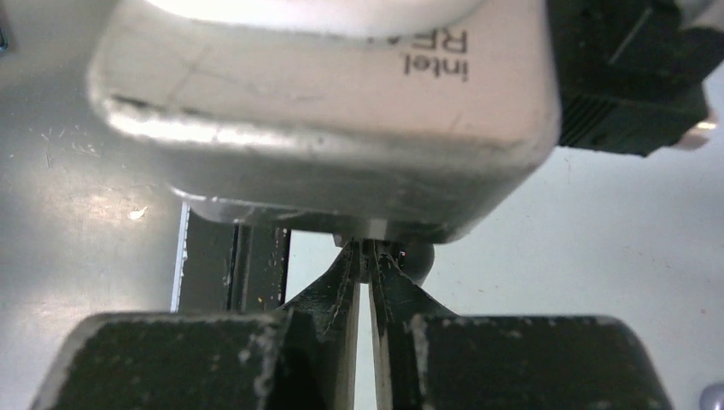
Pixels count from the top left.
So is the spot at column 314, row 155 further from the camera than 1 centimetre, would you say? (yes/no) yes
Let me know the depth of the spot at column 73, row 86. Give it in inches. about 18.0 inches
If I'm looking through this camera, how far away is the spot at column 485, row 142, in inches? about 1.2 inches
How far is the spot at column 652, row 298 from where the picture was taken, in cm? about 39.4 centimetres
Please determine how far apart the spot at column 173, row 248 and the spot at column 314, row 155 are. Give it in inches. about 18.0 inches
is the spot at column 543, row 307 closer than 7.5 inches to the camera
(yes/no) no
